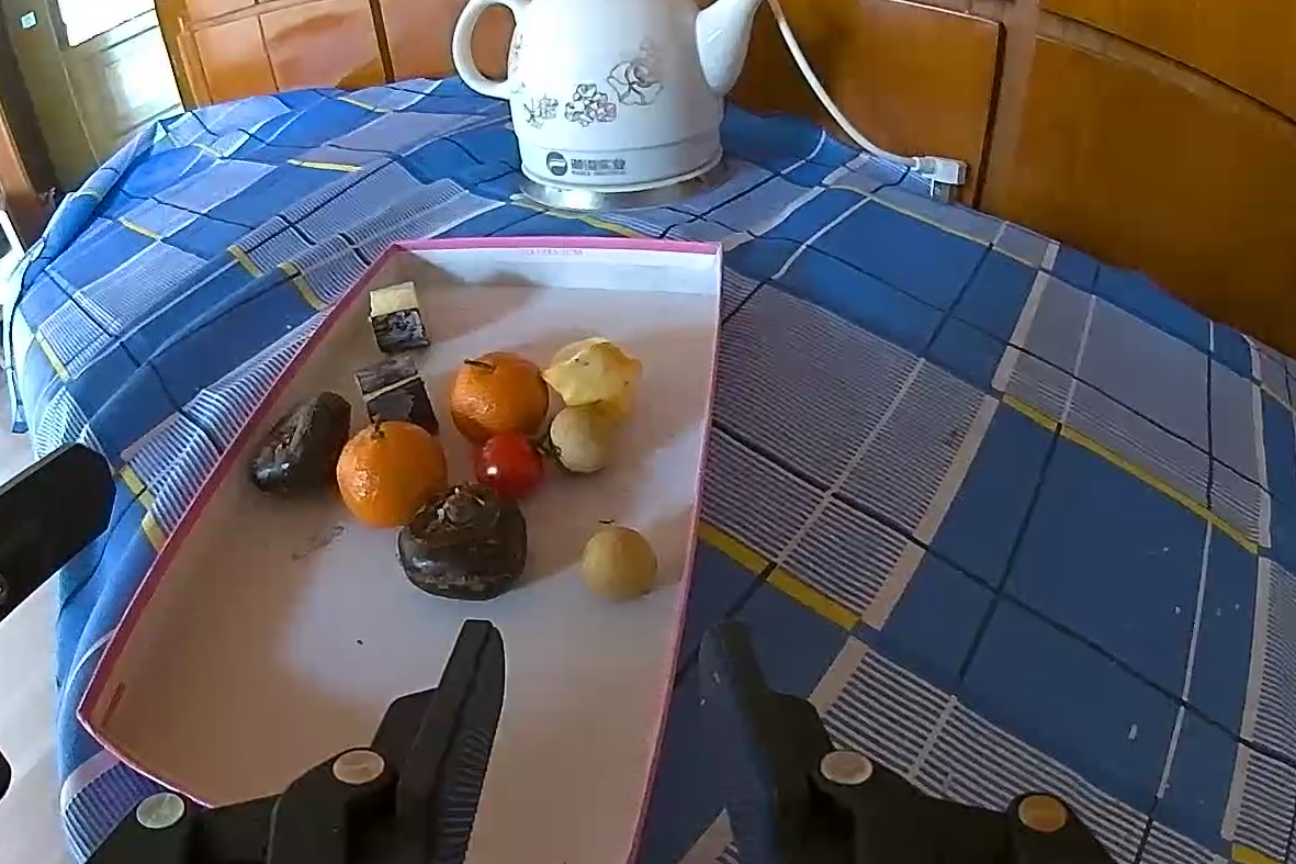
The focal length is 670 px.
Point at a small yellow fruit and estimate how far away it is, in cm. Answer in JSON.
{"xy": [618, 562], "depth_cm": 21.2}
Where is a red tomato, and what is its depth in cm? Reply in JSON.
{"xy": [508, 463], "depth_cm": 24.3}
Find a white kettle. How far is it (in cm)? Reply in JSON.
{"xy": [610, 77], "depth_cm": 37.1}
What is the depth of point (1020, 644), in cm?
20.2
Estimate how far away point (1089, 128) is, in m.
0.35
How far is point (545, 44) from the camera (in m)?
0.38
